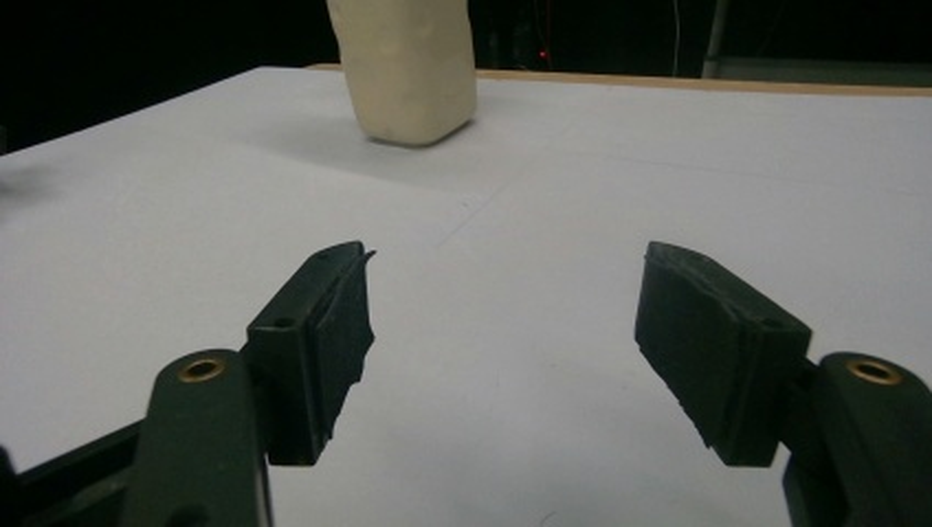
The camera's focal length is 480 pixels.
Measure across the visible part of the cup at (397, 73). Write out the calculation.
Actual size ≈ 9.7 cm
Opposite edges: (346, 73), (475, 73)
Size in the image = 475 − 346 = 129 px
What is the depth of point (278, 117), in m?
0.47
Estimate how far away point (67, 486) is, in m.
0.06
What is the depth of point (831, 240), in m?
0.22
